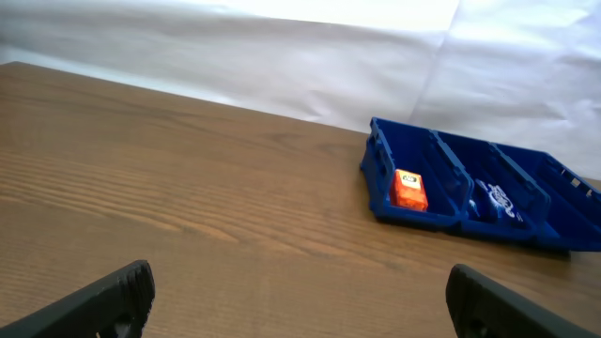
The white backdrop near (281, 47) and the spot at pixel (362, 132) sit about 0.229 meters from each other.
The white backdrop near (281, 47) is at a depth of 0.547 meters.
Along the camera's viewing axis, the spot at pixel (464, 298) is 0.083 meters out.
Between the spot at pixel (362, 132) and the spot at pixel (89, 260), the greater distance from the camera belongs to the spot at pixel (362, 132).
Out of the spot at pixel (469, 98) and the spot at pixel (34, 178), closest to the camera is the spot at pixel (34, 178).
